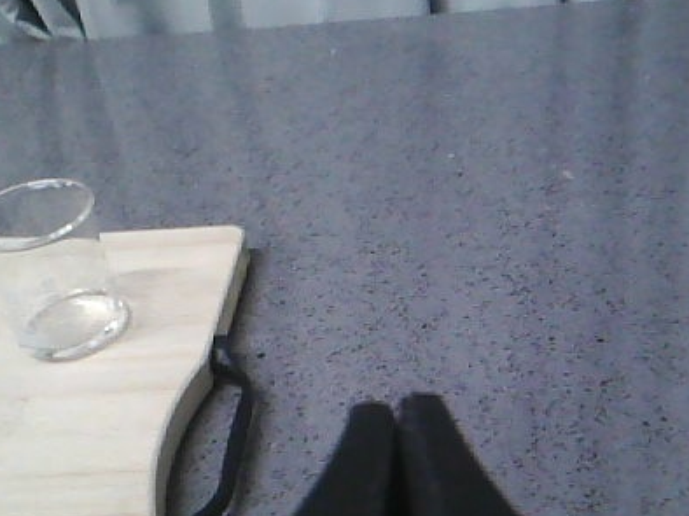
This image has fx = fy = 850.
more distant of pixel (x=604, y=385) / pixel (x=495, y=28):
pixel (x=495, y=28)
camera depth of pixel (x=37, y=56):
72.1 centimeters
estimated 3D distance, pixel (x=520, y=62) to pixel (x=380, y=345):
31.8 centimeters
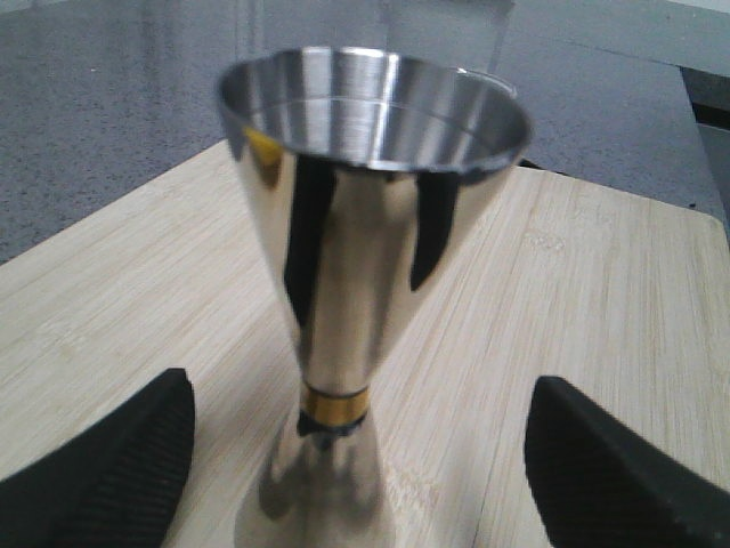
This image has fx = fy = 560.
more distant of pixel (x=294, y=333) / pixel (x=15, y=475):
pixel (x=294, y=333)
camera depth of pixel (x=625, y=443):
8.5 centimeters
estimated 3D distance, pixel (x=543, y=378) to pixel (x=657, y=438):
10.5 centimeters
